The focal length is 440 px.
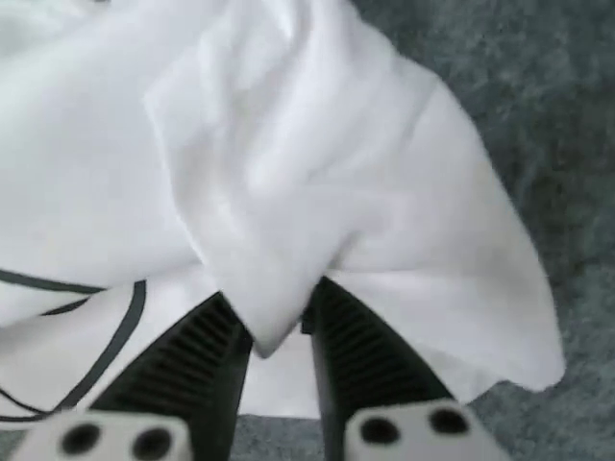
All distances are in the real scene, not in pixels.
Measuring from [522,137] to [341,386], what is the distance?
8.1 cm

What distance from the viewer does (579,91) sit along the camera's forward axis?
0.111 metres

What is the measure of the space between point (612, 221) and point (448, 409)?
8.7cm

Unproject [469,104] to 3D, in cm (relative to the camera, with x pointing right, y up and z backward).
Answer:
(4.4, 3.2, -11.5)

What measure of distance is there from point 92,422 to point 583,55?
0.439 feet

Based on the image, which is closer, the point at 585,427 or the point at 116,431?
the point at 116,431

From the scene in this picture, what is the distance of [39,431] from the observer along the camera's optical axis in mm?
73

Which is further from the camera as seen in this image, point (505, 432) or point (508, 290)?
point (505, 432)

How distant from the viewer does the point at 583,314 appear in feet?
0.465

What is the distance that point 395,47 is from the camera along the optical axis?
0.110 metres

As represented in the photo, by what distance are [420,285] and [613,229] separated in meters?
0.062

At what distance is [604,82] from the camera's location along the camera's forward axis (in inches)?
4.32

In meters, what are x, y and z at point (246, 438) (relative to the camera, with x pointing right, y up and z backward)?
(-0.022, -0.086, -0.176)

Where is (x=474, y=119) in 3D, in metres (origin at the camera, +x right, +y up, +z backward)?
(0.046, 0.028, -0.116)

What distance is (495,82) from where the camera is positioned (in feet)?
0.369

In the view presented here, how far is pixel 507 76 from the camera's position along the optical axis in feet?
0.365

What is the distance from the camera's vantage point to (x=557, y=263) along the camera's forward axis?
13.4 centimetres

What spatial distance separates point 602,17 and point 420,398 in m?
0.098

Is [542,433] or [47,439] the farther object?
[542,433]

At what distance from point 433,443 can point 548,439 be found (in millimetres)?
132

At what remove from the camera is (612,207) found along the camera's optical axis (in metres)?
0.125

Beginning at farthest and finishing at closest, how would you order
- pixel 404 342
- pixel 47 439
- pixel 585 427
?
pixel 585 427, pixel 404 342, pixel 47 439

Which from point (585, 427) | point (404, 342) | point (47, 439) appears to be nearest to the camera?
point (47, 439)
